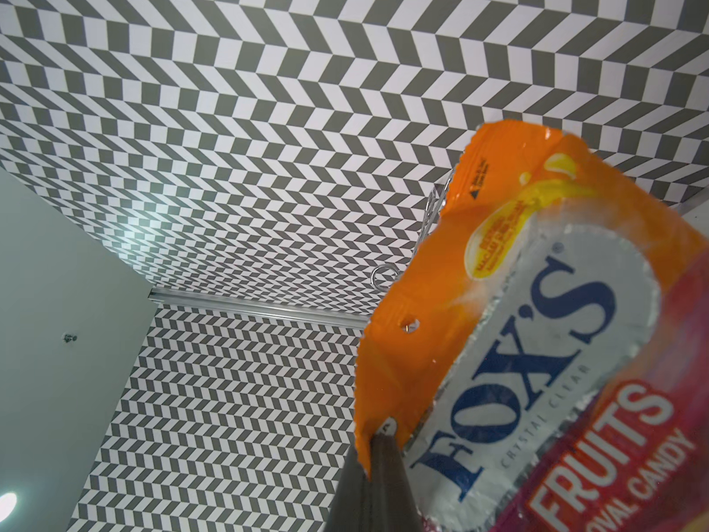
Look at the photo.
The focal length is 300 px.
point (431, 420) depth value (centimeters):
8.5
closest to lens, point (88, 185) or point (695, 106):
point (695, 106)
sensor-to-point (629, 130) distance (centimeters):
29.2
